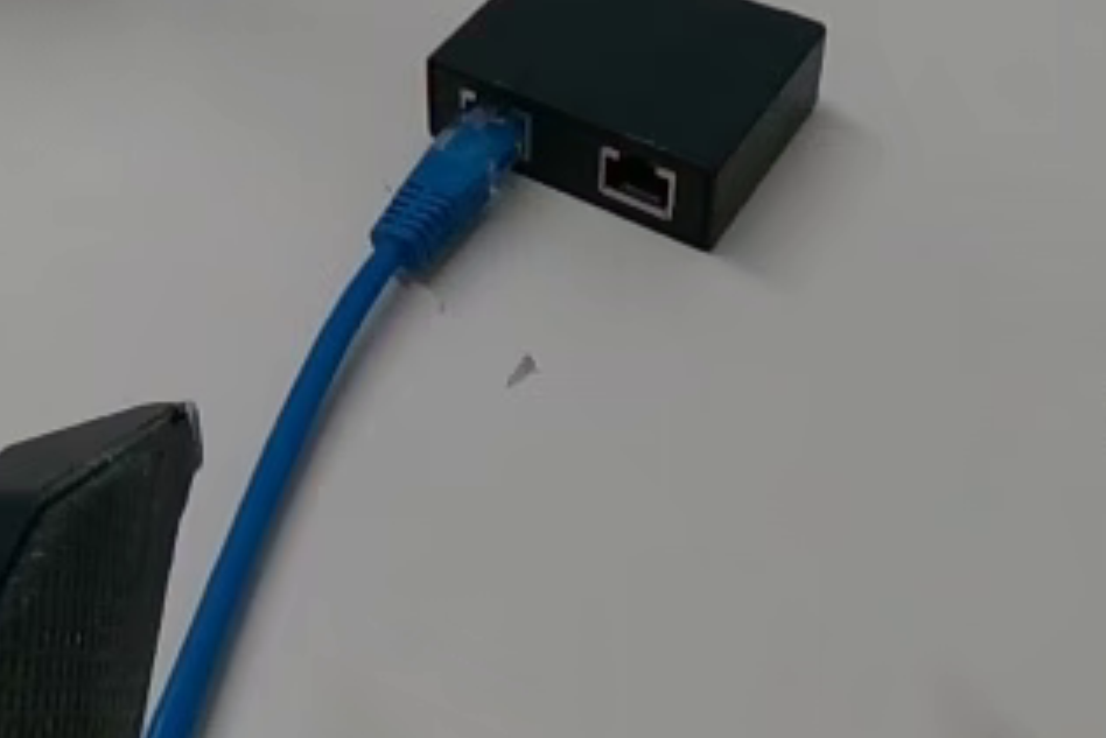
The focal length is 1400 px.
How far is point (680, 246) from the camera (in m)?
0.22
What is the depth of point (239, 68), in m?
0.24
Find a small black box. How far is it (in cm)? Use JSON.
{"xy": [663, 89], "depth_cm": 21.6}
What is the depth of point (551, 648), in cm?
16.9
